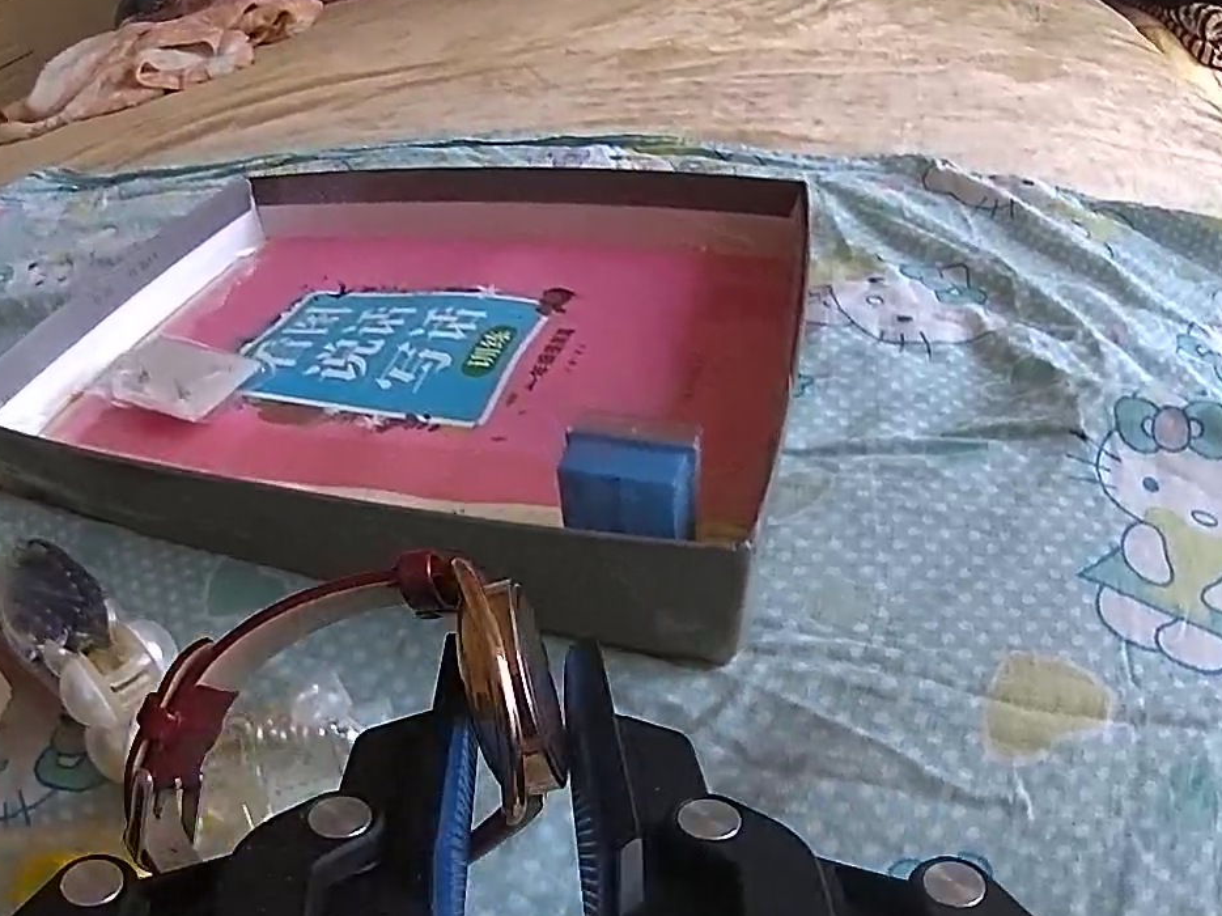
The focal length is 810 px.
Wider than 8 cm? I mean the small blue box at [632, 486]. No
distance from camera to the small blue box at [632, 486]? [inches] 7.0 in
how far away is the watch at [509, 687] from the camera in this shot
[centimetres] 9.4 cm
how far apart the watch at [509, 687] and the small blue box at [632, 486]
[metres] 0.091 m
